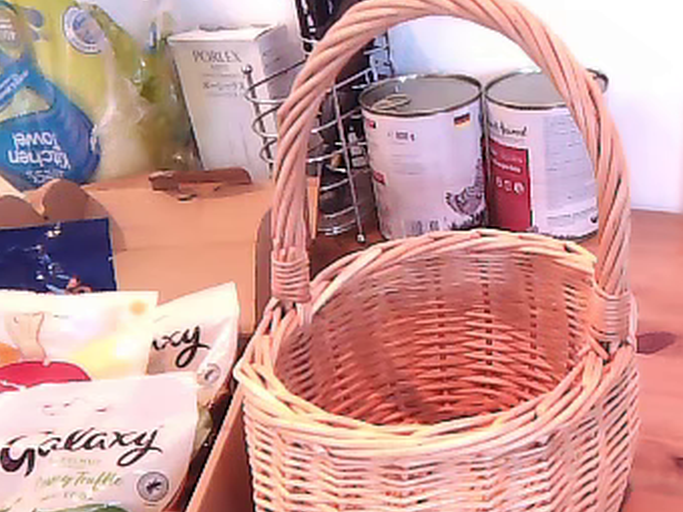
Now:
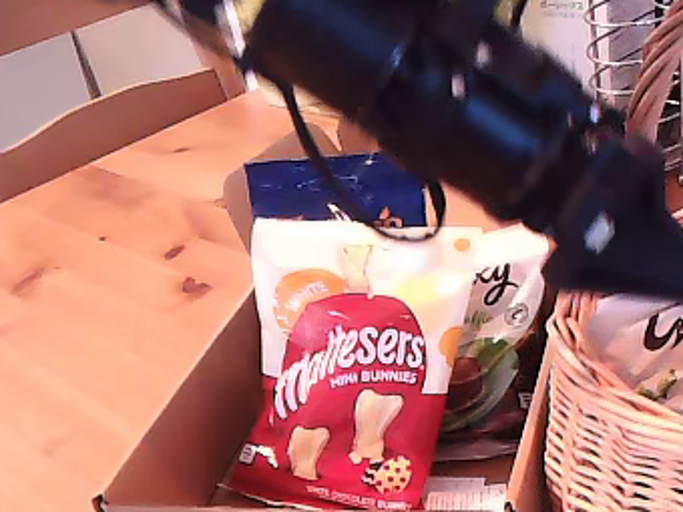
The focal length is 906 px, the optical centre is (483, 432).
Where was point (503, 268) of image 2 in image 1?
[193, 331]
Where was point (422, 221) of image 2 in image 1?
[112, 288]
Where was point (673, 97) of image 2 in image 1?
[340, 165]
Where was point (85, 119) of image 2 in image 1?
out of view
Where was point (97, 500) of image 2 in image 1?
out of view
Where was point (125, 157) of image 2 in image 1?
out of view
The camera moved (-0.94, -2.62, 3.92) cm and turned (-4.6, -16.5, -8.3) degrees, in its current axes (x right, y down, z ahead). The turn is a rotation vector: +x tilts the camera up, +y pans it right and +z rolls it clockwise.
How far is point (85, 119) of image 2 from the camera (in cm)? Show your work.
Match in image 1: out of view, so can't triangulate
Depth by eye ~ 101.3 cm
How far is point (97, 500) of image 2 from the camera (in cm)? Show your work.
Match in image 1: out of view, so can't triangulate
Depth by eye ~ 40.9 cm
